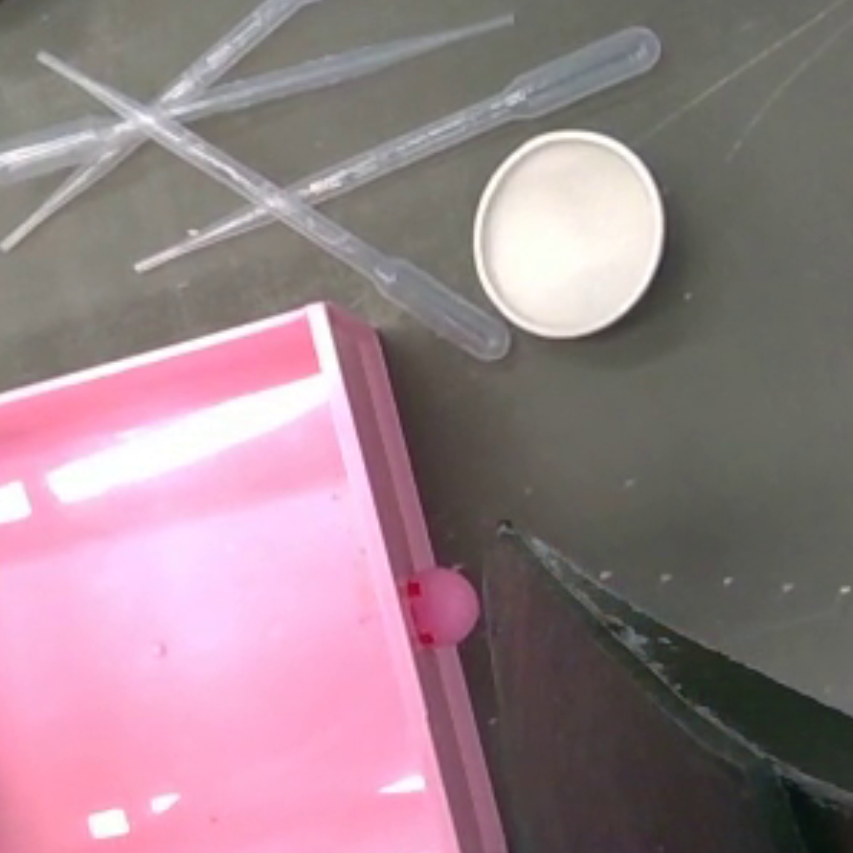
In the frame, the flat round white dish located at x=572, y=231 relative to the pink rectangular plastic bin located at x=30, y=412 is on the right.
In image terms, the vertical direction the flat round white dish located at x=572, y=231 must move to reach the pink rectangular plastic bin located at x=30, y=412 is down.
